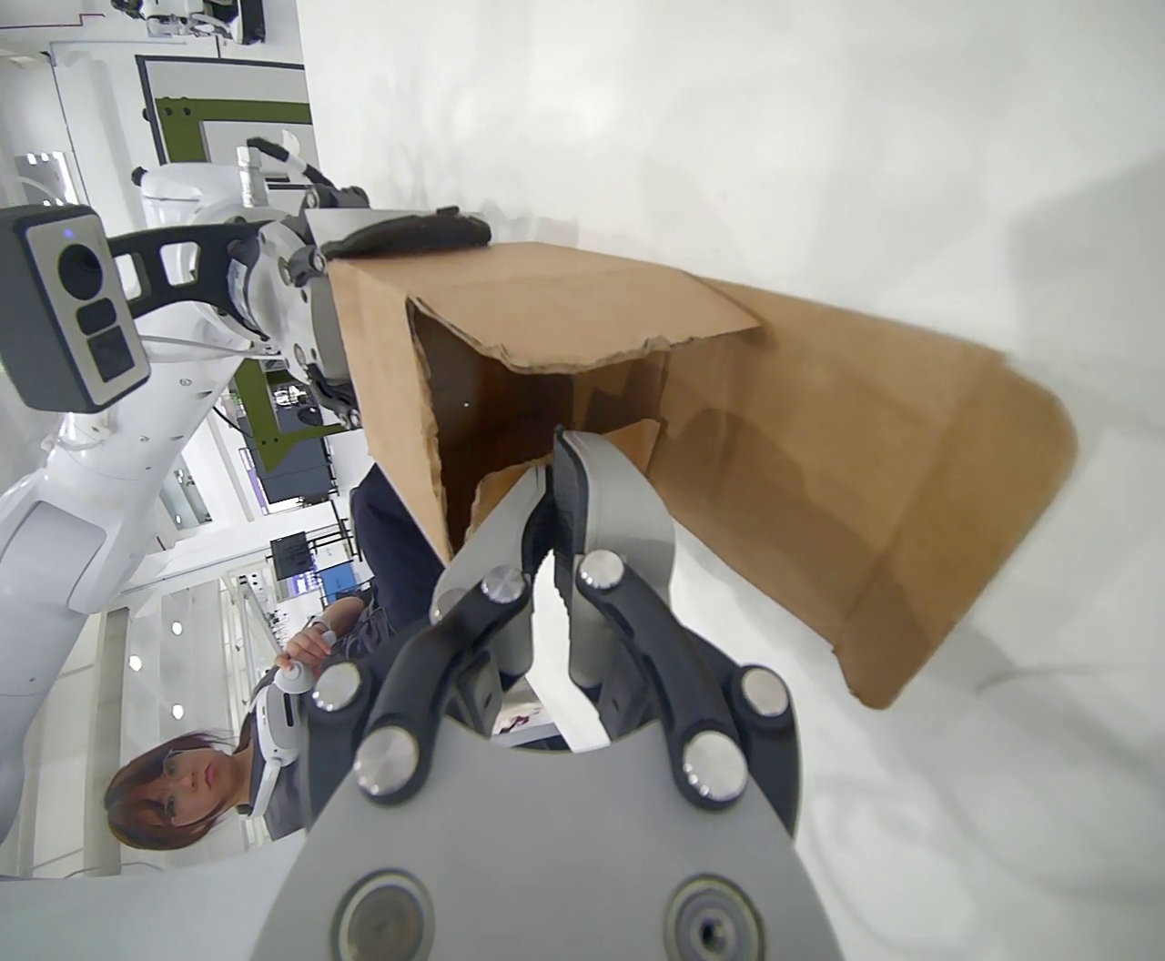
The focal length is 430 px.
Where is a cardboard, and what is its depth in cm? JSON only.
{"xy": [867, 469], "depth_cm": 9.7}
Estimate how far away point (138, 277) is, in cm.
16.9
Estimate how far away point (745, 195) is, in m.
0.10
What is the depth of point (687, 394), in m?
0.14
